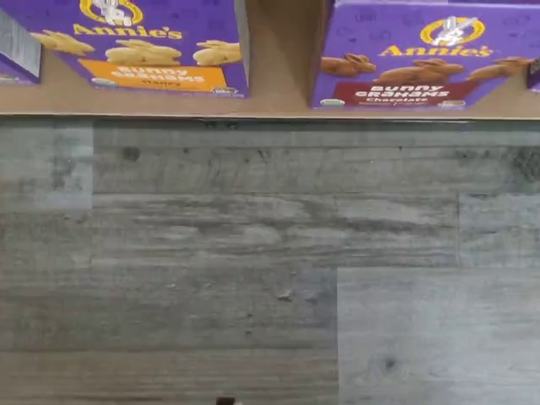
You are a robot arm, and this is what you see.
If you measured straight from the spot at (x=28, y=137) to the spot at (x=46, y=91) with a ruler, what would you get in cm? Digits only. 8.8
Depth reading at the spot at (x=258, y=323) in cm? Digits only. 51.3
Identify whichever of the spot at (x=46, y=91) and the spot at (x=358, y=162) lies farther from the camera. spot at (x=358, y=162)
